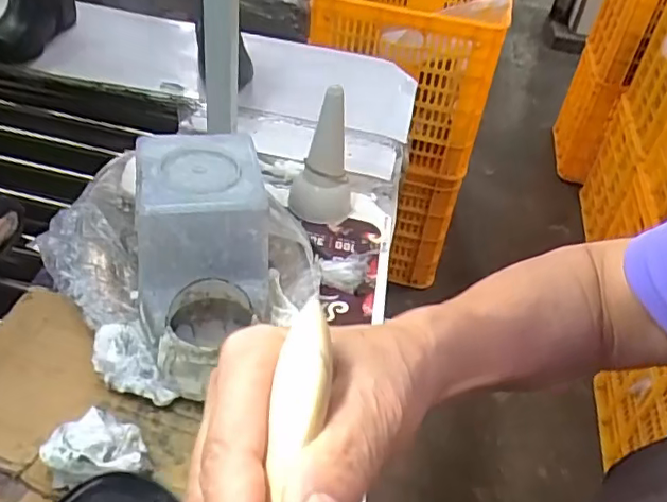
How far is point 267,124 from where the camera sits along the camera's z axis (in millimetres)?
841

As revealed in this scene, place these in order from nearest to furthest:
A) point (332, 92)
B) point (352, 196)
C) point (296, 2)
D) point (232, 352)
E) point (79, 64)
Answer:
point (232, 352) → point (332, 92) → point (352, 196) → point (79, 64) → point (296, 2)

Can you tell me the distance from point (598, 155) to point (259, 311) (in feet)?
6.175

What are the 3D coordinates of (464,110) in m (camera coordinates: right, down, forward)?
(0.280, -0.298, 1.312)

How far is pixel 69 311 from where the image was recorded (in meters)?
0.523

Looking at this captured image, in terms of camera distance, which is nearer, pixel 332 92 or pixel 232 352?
pixel 232 352

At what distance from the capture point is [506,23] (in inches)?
47.76

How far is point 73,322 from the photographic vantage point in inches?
20.27

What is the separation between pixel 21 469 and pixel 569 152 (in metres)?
2.221

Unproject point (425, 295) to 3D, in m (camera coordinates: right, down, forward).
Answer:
(0.269, 0.130, 1.796)

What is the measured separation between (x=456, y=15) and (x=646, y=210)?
737 millimetres

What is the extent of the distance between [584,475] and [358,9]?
1.133 metres

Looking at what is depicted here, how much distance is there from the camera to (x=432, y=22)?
46.61 inches

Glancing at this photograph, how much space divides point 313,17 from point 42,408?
3.697 feet

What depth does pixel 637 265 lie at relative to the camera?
0.344 m

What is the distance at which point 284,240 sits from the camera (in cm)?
60.1

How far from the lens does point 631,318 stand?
1.148 ft

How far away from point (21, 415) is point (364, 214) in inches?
15.85

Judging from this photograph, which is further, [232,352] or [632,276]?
[632,276]

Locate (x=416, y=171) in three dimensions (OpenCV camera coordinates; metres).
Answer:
(0.197, -0.190, 1.473)

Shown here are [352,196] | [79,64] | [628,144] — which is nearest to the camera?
[352,196]

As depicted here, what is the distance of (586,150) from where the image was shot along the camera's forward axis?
2.172 m

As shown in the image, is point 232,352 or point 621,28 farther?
point 621,28
